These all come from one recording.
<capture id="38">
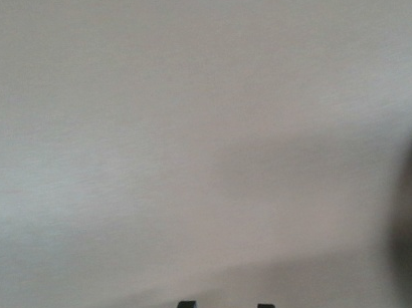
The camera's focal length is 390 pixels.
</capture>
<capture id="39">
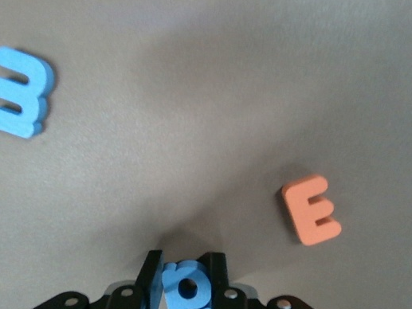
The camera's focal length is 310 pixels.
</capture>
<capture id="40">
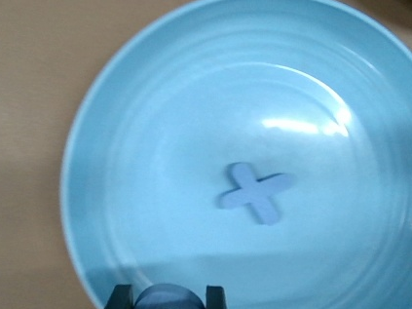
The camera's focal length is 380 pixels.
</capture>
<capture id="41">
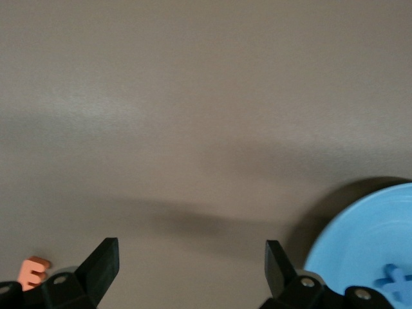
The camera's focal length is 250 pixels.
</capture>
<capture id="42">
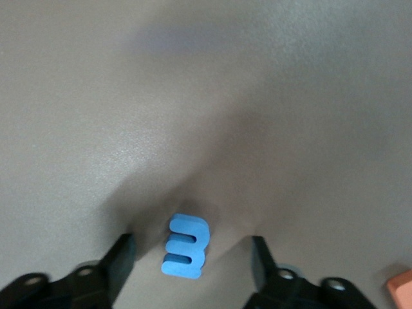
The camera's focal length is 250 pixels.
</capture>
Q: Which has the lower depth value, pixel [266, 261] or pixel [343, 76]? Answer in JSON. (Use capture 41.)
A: {"answer": "pixel [266, 261]"}
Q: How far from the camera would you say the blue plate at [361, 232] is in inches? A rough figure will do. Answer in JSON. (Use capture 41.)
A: {"answer_in": 9}
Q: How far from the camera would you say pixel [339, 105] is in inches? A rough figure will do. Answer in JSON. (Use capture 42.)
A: {"answer_in": 5}
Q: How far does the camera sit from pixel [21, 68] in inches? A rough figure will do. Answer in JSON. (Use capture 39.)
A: {"answer_in": 5}
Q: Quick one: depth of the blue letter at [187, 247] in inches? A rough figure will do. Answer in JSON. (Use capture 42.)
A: {"answer_in": 6}
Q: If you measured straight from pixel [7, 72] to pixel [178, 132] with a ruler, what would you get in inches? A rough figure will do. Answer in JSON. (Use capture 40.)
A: {"answer_in": 4}
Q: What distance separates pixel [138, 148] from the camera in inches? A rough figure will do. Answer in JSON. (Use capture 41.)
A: {"answer_in": 9}
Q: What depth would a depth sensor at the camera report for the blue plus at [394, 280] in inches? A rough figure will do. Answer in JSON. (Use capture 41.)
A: {"answer_in": 9}
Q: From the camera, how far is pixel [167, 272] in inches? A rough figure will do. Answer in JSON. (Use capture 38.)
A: {"answer_in": 8}
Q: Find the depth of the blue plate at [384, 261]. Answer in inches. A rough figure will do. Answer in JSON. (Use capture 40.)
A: {"answer_in": 8}
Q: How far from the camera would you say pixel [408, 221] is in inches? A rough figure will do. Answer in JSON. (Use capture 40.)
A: {"answer_in": 8}
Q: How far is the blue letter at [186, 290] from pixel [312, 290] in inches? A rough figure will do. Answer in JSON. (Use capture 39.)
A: {"answer_in": 3}
